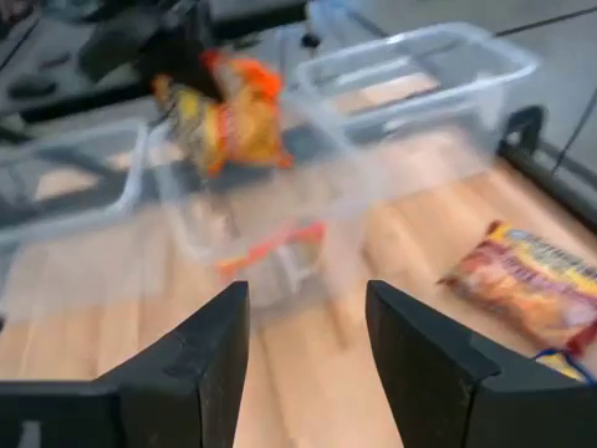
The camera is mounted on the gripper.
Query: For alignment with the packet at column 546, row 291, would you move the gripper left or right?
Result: right
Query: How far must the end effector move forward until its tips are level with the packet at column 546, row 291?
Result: 9.1 inches
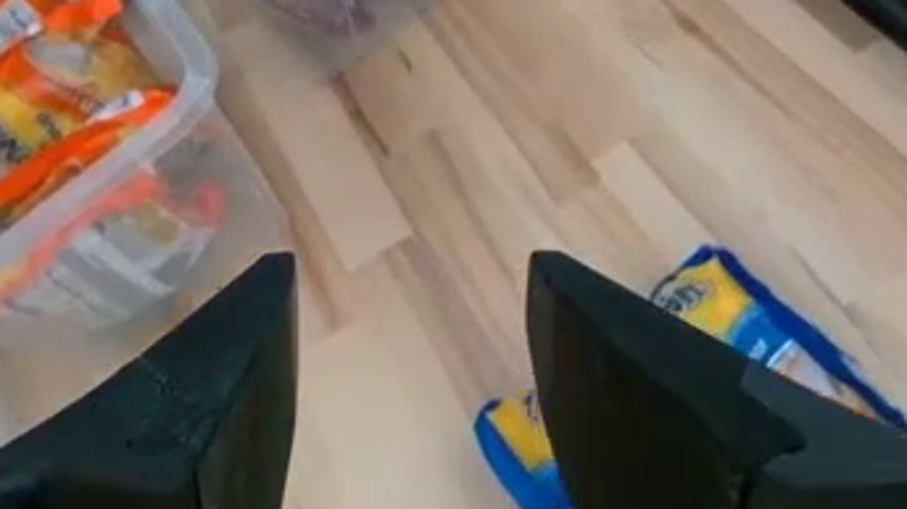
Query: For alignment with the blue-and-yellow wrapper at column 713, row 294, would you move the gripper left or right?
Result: right
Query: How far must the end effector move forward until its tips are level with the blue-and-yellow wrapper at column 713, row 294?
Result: 8.7 inches
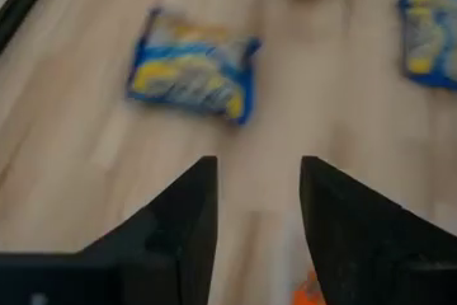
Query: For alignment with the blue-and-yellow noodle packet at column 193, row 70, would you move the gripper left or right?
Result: left
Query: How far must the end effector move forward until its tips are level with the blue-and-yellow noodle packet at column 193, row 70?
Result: 13.1 inches
